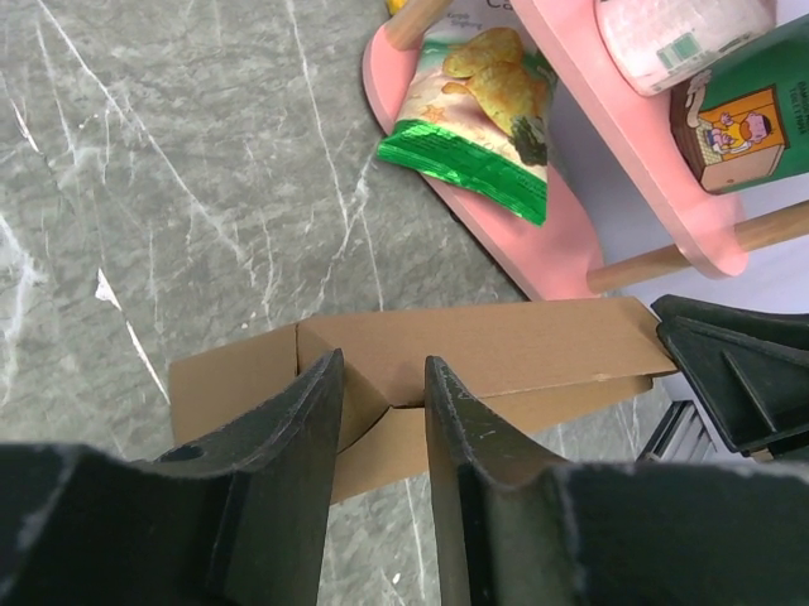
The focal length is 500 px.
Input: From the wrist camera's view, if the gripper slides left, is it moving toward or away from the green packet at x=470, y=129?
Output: Away from
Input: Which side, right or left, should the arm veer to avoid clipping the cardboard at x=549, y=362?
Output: Left
